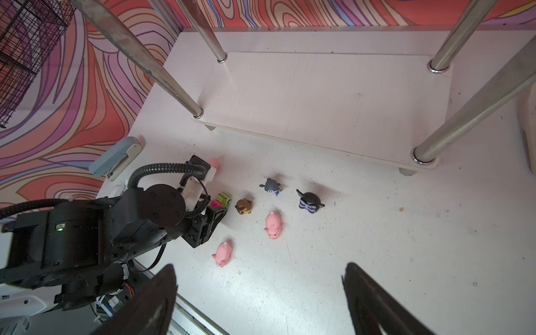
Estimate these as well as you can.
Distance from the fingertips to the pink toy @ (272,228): 291mm.
